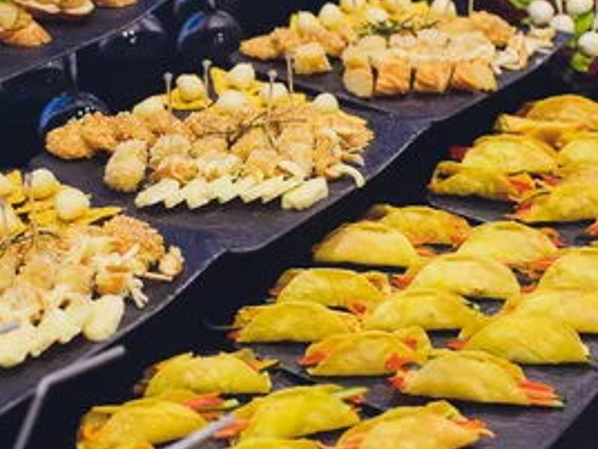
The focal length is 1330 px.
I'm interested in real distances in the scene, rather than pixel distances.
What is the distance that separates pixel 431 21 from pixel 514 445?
55.9 inches

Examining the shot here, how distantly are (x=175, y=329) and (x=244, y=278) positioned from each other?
0.66ft

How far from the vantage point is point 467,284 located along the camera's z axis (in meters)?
2.27

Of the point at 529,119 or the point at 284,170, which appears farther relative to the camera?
the point at 529,119

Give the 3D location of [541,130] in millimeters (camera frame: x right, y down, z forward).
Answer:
(510, -198, 2827)

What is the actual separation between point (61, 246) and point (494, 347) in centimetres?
73

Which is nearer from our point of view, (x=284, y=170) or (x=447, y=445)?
(x=447, y=445)

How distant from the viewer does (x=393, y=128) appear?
2656 mm

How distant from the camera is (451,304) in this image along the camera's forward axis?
218cm

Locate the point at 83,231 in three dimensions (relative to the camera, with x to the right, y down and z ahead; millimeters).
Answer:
(-366, 11, 2243)

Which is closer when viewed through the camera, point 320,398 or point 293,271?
point 320,398

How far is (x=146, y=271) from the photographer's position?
2125 mm

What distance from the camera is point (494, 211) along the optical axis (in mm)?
2585

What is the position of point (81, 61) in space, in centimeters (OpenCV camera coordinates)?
(-52, -39, 312)

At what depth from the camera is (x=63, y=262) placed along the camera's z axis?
2.13 meters

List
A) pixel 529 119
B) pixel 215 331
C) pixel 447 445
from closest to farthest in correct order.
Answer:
1. pixel 447 445
2. pixel 215 331
3. pixel 529 119

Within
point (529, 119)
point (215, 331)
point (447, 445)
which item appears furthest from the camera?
point (529, 119)

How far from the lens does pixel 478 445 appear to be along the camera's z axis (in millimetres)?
1927

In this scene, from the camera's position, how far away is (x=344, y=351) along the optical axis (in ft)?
6.78

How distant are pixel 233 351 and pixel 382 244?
0.35 metres

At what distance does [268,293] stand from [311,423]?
450mm

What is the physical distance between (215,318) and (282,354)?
200 millimetres

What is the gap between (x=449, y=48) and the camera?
2.92 m
